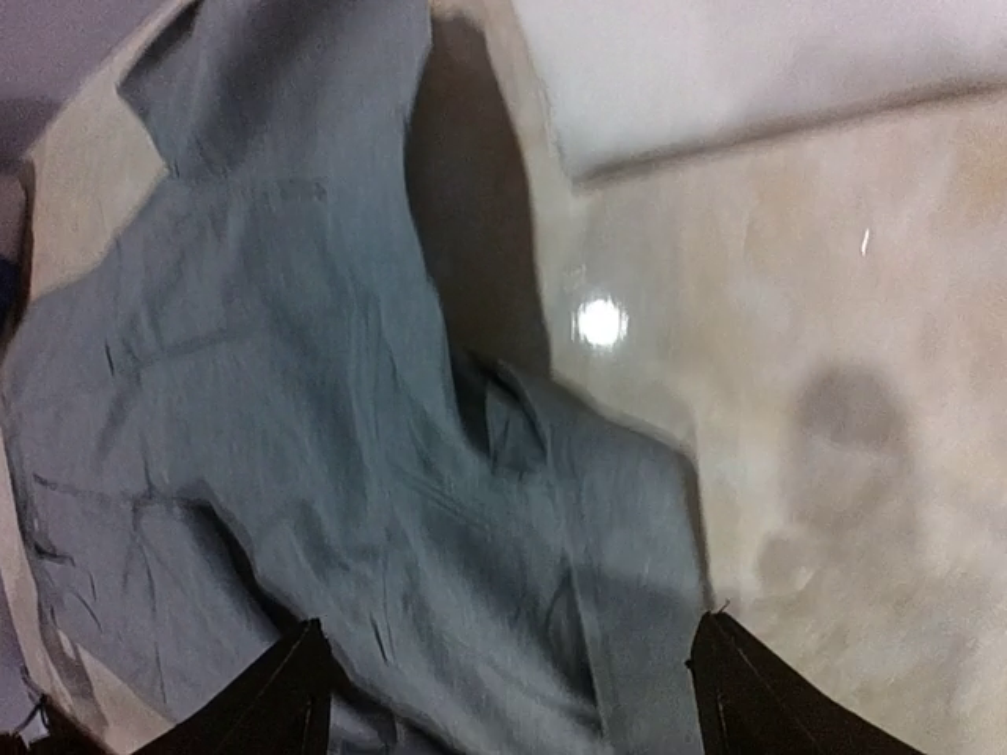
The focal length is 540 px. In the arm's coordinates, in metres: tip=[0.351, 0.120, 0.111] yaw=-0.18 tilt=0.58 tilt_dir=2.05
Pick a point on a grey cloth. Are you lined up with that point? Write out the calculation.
Grey cloth: pixel (246, 452)
Where the gripper would land: (607, 534)
Gap right in the image ≈ -0.179 m
Gap up in the image ≈ 0.020 m
Image right, in the arm's axes = (cos(yaw), sin(yaw)) = (cos(-0.18), sin(-0.18)) = (0.984, -0.179)
Image up, in the arm's axes = (-sin(yaw), cos(yaw)) = (0.179, 0.984)
Move = gap right * image right + gap up * image up = -0.179 * (0.984, -0.179) + 0.020 * (0.179, 0.984) = (-0.173, 0.052) m
New position = tip + move = (0.351, 0.120) + (-0.173, 0.052) = (0.178, 0.172) m
Distance to move = sqrt((-0.173)^2 + 0.052^2) = 0.181 m
Lined up (within 0.02 m)? 0.181 >= 0.02, so no
